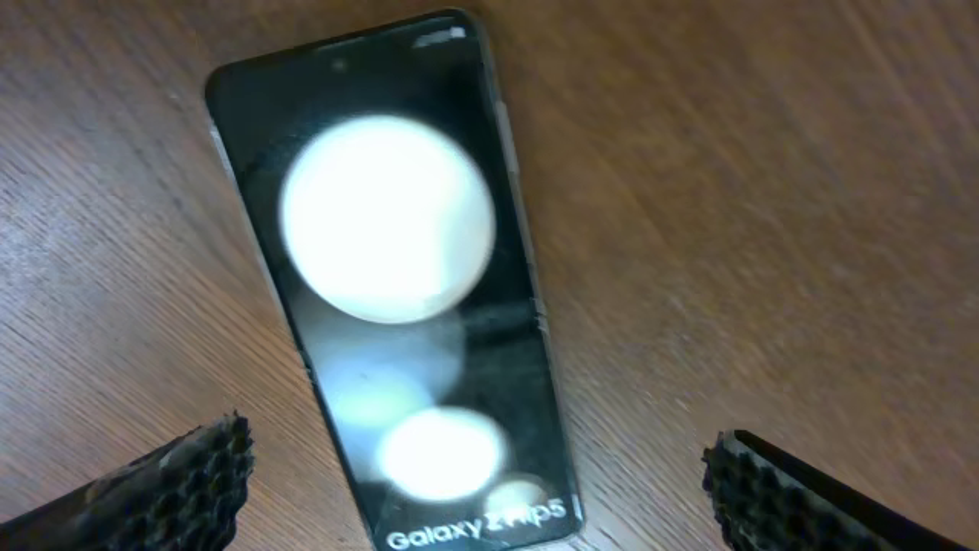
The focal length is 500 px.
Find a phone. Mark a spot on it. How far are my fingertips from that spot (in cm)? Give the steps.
Where the fingertips would meet: pixel (485, 452), depth: about 9.5 cm
Phone: pixel (361, 124), depth: about 12.8 cm
Ahead = object depth - fingertip depth = 12.8 - 9.5 = 3.3 cm
Right of the fingertips: about -3.2 cm
Down from the fingertips: about -7.3 cm
Distance = sqrt(ahead^2 + right^2 + down^2) = sqrt(3.3^2 + (-3.2)^2 + (-7.3)^2) = 8.6 cm
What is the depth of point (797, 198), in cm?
14.3
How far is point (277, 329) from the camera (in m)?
0.15
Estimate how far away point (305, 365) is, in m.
0.15
